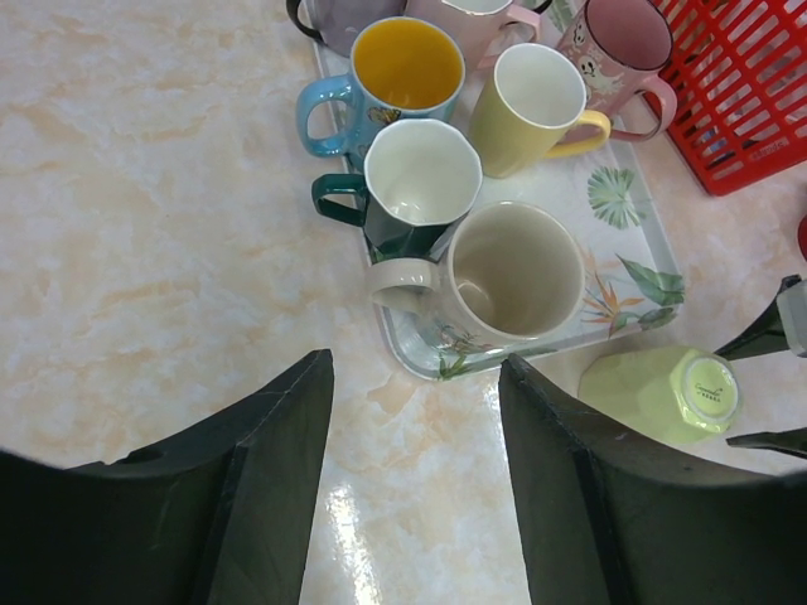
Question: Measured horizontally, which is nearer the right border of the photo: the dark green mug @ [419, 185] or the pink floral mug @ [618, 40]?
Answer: the pink floral mug

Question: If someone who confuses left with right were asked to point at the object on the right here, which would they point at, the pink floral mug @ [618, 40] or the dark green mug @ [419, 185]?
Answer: the dark green mug

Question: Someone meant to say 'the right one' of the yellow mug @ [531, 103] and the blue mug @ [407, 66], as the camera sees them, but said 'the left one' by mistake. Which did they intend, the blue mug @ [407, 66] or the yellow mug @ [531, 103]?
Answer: the yellow mug

